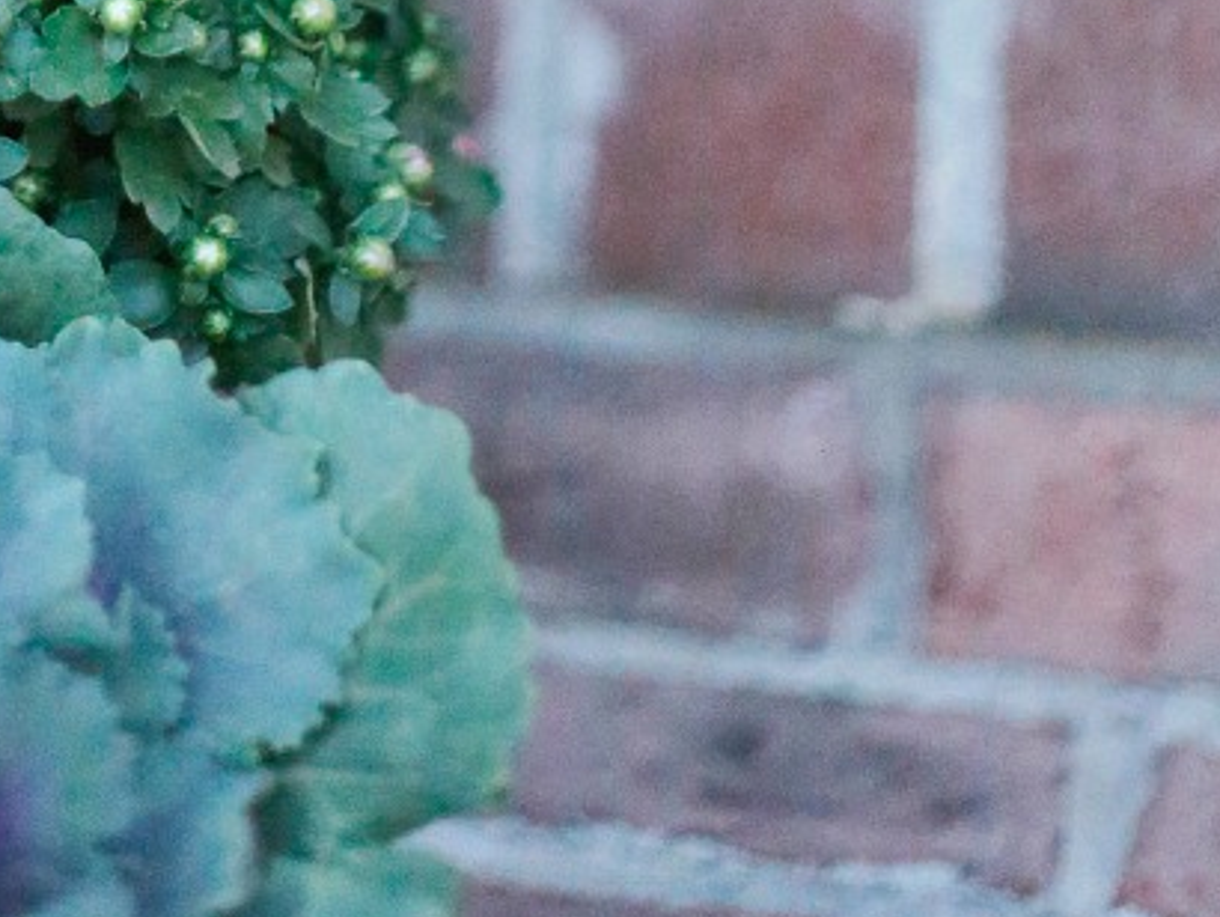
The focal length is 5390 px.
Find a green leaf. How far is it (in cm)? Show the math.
Pixel: (415, 626)
Opposite edges: (373, 370), (415, 829)
Span in the image = √((415 - 373)² + (829 - 370)²) = 461 px
Real span ≈ 9.4 cm
Depth = focal length × real span / span in the image = 5390 × 9.4 / 461 = 109.9 cm
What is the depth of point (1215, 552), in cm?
138.7
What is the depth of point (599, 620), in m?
1.423
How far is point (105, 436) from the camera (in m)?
1.105
